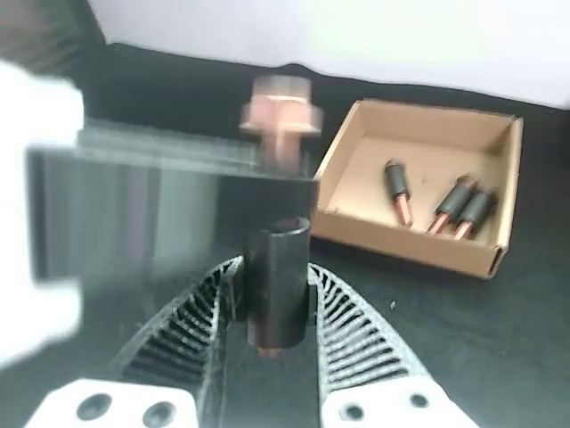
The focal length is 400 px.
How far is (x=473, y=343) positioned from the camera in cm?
28.1

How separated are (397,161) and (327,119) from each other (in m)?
0.117

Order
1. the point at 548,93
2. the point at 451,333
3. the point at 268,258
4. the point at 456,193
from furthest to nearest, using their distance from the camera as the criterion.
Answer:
the point at 548,93, the point at 456,193, the point at 451,333, the point at 268,258

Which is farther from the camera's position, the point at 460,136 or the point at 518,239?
the point at 460,136

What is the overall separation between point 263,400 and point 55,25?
0.659m

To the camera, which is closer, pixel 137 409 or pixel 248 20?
pixel 137 409

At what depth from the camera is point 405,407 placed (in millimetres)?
77

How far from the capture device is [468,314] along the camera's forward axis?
0.970 feet

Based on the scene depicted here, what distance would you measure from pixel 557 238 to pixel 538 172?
0.073 m

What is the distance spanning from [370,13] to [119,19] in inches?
16.47

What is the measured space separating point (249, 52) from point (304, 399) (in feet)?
1.496

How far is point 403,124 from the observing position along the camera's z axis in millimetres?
403

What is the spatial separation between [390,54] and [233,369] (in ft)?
1.237

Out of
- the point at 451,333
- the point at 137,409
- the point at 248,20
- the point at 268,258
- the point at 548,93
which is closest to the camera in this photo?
the point at 137,409

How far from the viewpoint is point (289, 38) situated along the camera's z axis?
0.519 m

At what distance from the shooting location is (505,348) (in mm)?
275

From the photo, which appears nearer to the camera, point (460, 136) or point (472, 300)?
point (472, 300)

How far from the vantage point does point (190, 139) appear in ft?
1.550

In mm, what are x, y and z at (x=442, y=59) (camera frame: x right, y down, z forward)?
(176, -162, 443)

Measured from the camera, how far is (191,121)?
0.498m

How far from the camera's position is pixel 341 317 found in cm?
10.6

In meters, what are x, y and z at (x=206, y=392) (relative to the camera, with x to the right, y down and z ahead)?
(-0.016, 0.038, 0.084)

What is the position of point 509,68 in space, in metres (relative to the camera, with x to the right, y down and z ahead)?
(0.235, -0.143, 0.416)
